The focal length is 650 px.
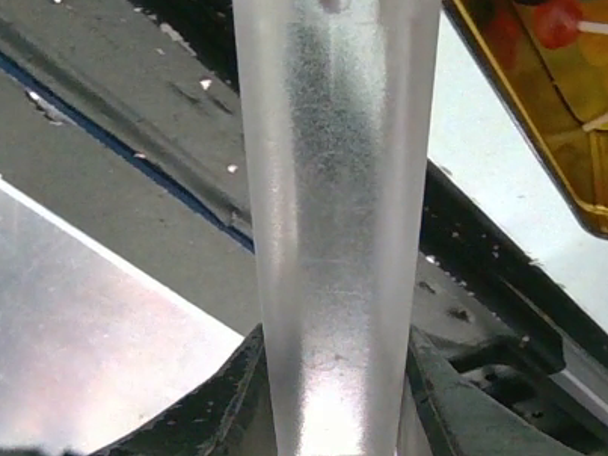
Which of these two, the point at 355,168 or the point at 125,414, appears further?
the point at 125,414

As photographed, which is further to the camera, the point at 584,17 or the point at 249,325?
the point at 249,325

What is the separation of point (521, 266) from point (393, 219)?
0.730 ft

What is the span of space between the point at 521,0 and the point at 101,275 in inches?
9.38

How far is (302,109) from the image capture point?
0.081 meters

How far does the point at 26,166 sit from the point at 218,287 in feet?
0.326

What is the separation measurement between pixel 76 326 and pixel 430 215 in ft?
0.712

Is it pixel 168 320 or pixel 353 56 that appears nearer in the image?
pixel 353 56

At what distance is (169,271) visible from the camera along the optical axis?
31.3cm

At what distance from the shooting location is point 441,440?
0.079m

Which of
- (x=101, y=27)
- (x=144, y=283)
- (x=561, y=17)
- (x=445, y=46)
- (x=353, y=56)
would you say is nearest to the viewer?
(x=353, y=56)

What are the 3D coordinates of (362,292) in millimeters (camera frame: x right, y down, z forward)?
(9, 10, 97)

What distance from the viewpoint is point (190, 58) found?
0.228m

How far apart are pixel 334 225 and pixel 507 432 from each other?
0.117 ft

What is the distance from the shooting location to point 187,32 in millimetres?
224

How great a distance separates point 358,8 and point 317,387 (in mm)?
64

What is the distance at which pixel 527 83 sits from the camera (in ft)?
0.636

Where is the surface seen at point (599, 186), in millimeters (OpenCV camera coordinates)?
(89, -12, 191)

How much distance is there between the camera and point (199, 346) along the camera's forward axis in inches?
14.24

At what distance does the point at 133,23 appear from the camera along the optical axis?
0.734ft

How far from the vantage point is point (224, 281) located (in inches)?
12.24

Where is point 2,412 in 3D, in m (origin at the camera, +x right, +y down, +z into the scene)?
(-0.224, 0.138, 0.488)

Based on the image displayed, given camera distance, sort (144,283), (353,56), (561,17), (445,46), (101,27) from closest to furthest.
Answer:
(353,56)
(561,17)
(445,46)
(101,27)
(144,283)
